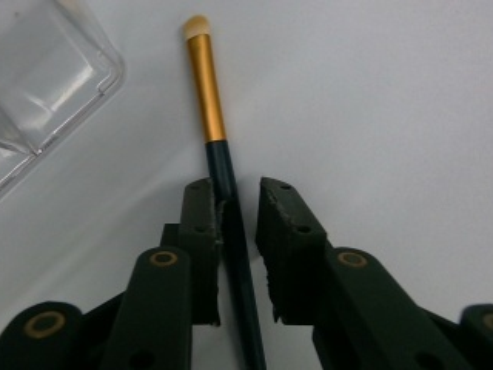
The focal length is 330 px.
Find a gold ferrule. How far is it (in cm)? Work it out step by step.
Location: (199, 50)
Opposite edges: (197, 36), (217, 139)
Apparent size = √((217 − 197)² + (139 − 36)²) = 105 px
Physical size ≈ 3.4 cm
Depth = focal length × physical size ÷ apparent size = 330 × 3.4 ÷ 105 = 10.7 cm
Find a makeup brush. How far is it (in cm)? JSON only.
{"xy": [197, 26], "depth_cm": 10.9}
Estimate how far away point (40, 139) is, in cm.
11.1
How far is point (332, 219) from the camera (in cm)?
10.8
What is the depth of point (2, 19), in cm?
11.4
